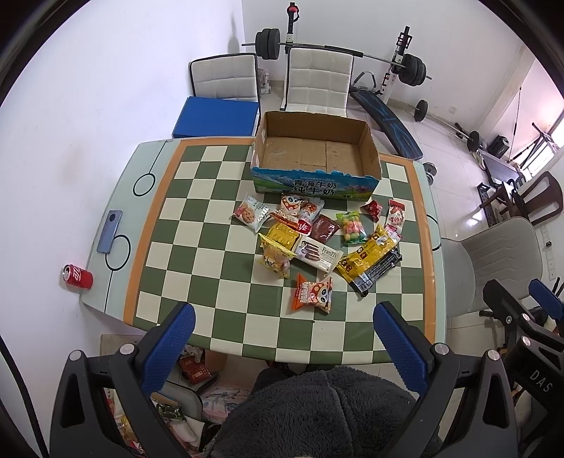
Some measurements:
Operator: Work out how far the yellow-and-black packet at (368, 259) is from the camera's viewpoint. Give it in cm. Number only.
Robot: 48
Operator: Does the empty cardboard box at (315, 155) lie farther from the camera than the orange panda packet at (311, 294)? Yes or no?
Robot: yes
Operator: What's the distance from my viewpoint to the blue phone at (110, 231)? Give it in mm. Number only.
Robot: 533
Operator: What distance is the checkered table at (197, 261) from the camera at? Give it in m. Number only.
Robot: 0.51
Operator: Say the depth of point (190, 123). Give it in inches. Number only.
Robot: 37
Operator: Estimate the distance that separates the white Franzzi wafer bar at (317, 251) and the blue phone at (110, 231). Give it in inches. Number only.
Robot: 25
